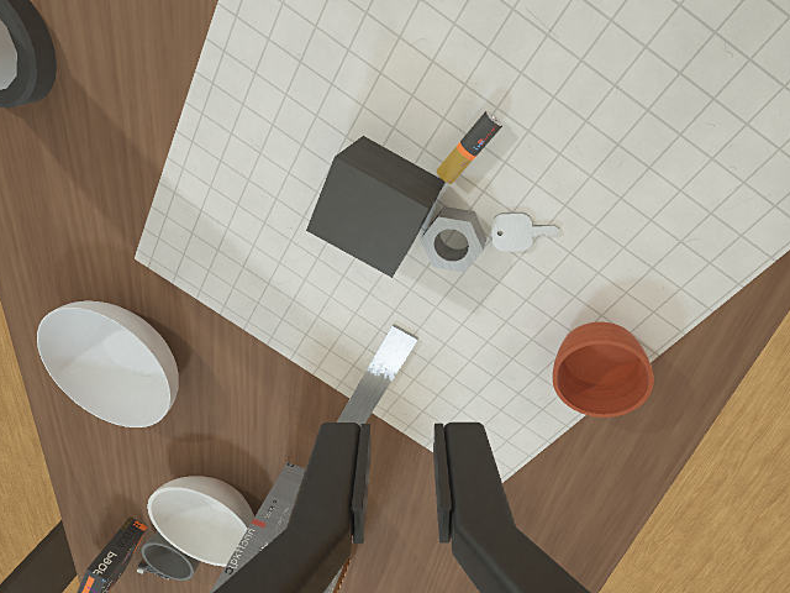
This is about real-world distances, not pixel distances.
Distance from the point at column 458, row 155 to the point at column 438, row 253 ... 2.8 inches
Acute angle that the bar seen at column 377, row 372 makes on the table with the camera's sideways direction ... 65 degrees
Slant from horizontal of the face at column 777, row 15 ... 0 degrees
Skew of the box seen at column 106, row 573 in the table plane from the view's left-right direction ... 60 degrees
